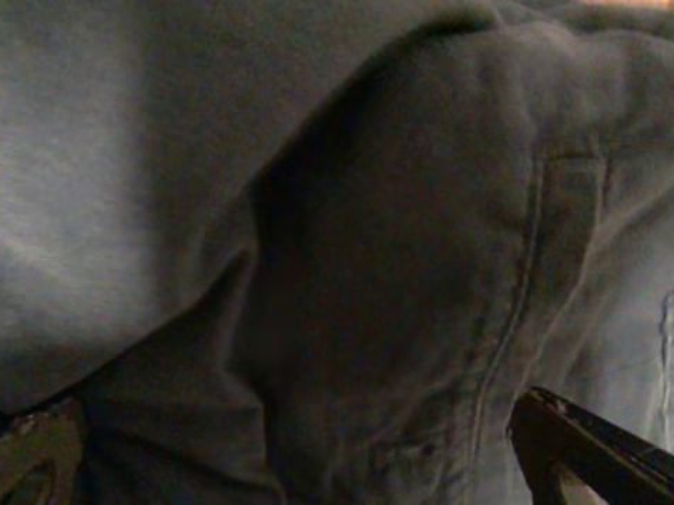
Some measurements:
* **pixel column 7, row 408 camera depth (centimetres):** 8.6
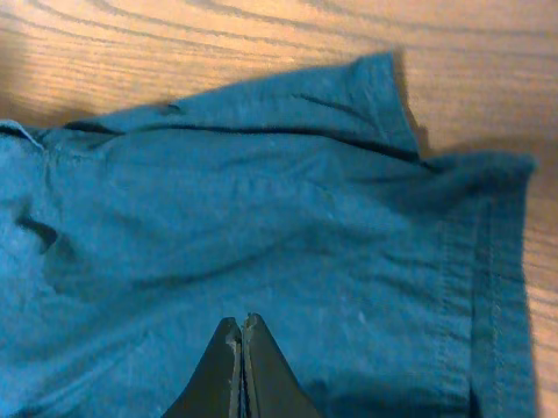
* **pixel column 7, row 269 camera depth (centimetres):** 25.4
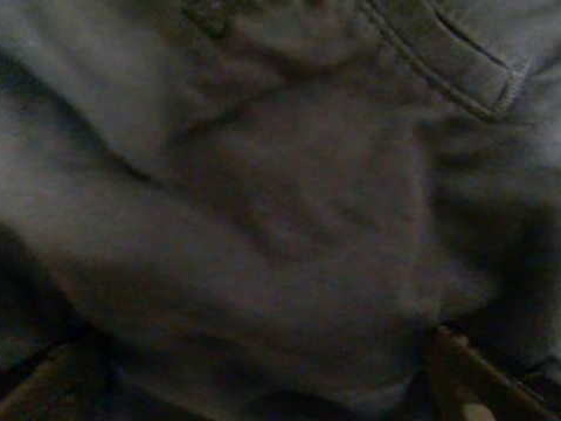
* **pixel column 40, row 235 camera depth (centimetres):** 8.4
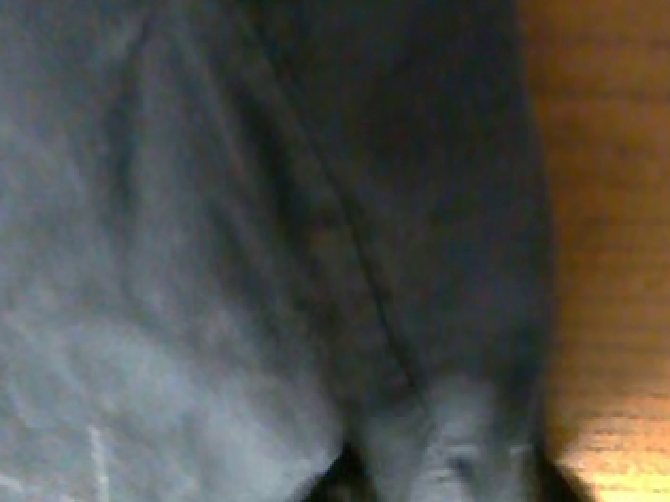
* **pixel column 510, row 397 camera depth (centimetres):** 8.3
